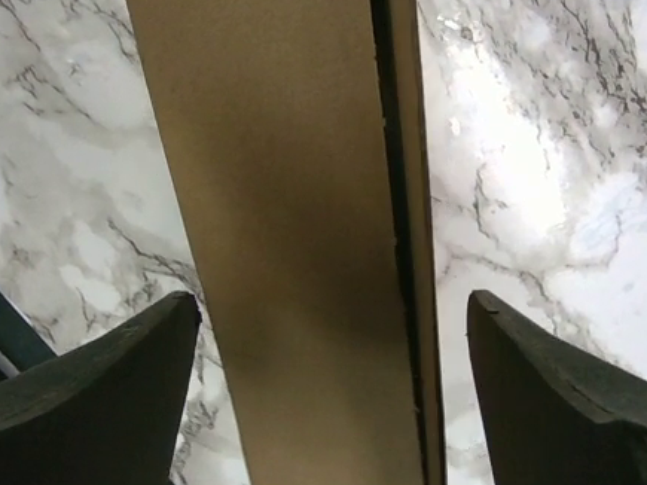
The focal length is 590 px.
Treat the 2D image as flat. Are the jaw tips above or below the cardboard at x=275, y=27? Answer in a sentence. In the 2D image, the jaw tips are below the cardboard at x=275, y=27.
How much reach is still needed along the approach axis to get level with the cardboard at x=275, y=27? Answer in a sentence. Projected onto the approach axis, the distance from the fingertips to the cardboard at x=275, y=27 comes to 0.7 inches.
